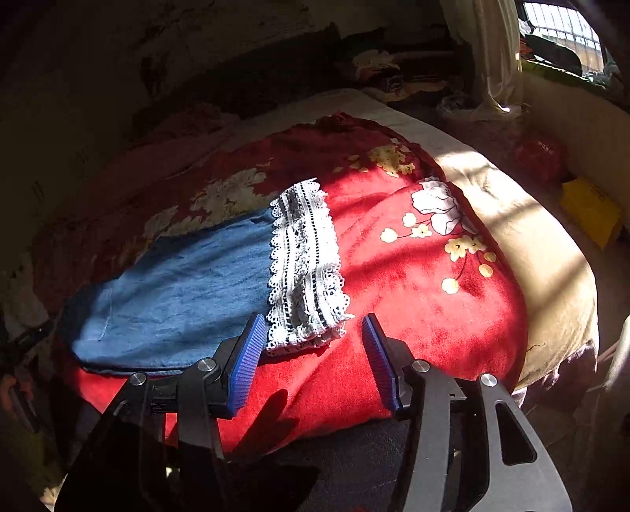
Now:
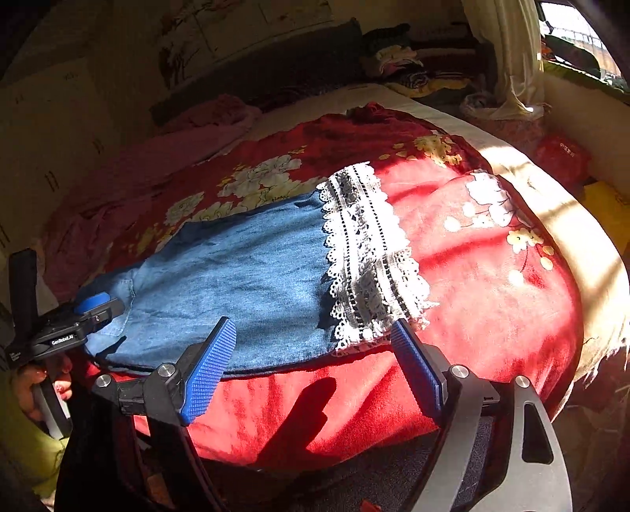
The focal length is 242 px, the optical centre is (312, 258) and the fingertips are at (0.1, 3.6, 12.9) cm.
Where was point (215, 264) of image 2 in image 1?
[183, 276]
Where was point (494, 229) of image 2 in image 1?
[432, 238]
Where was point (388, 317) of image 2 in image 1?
[309, 325]
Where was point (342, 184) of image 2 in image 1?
[290, 201]
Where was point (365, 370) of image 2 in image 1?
[294, 368]
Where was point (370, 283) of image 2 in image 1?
[300, 294]
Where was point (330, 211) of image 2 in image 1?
[279, 226]
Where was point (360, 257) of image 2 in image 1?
[296, 269]
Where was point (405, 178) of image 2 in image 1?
[353, 191]
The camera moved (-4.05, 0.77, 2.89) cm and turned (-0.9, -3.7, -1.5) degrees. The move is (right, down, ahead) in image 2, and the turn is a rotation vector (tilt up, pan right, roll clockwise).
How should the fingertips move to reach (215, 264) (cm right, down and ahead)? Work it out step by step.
Match in image 1: (183, 276)
Lens distortion: too large to triangulate
Depth by eye ≈ 26.7 cm
Right of the camera ≈ -11.3 cm
Down from the camera ≈ 0.7 cm
Offset = (right, down, depth) - fingertips = (-11.3, 0.7, 26.7) - (0.1, 3.6, 12.9) = (-11.4, -2.9, 13.8) cm
If I closed now, would that point be between the fingertips? no
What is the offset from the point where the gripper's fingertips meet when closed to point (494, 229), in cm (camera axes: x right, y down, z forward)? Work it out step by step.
Match in image 1: (432, 238)
Lens distortion: too large to triangulate
Depth by eye ≈ 18.3 cm
Right of the camera ≈ 17.4 cm
Down from the camera ≈ -2.7 cm
Offset = (right, down, depth) - fingertips = (17.4, -2.7, 18.3) - (0.1, 3.6, 12.9) = (17.3, -6.3, 5.4) cm
If I closed now, would that point be between the fingertips? no
